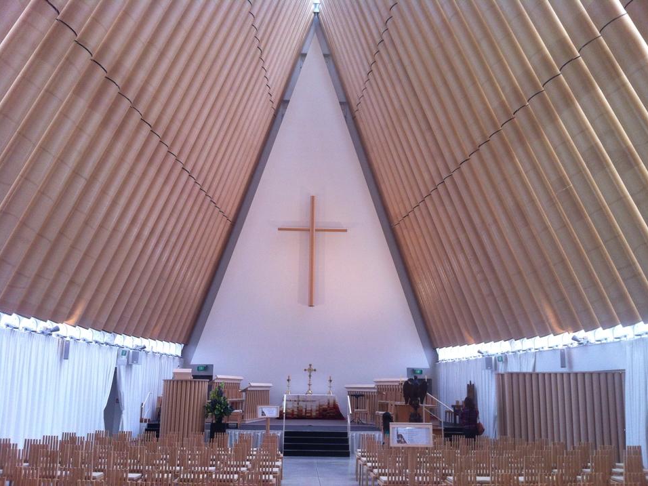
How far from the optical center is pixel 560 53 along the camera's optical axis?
9078 mm

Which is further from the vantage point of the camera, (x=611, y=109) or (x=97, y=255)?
(x=97, y=255)

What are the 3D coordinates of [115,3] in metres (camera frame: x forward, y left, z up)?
(9.21, 3.00, 3.45)

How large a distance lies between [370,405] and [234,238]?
6849 mm

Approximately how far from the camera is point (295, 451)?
49.1 feet

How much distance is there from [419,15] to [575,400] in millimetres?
7975

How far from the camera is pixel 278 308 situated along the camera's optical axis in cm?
2067

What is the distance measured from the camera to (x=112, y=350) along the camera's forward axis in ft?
49.4

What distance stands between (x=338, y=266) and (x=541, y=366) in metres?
8.58

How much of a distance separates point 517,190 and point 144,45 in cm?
697

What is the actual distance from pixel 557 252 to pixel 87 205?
324 inches

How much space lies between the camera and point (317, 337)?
20.5 metres

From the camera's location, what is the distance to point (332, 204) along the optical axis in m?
21.3

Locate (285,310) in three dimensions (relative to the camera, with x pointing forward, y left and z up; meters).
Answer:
(20.67, 1.26, -2.19)

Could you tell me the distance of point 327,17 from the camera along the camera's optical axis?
20.4m

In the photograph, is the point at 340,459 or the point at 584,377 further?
the point at 340,459

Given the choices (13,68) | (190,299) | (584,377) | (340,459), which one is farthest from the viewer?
(190,299)

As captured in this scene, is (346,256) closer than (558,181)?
No

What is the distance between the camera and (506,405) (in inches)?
525

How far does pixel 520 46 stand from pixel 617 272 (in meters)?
3.84

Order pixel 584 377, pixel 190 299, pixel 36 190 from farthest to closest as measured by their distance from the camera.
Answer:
pixel 190 299 → pixel 584 377 → pixel 36 190

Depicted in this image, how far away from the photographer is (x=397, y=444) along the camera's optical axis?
7.68 metres

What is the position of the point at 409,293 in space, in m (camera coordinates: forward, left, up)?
(20.83, -2.79, -1.63)
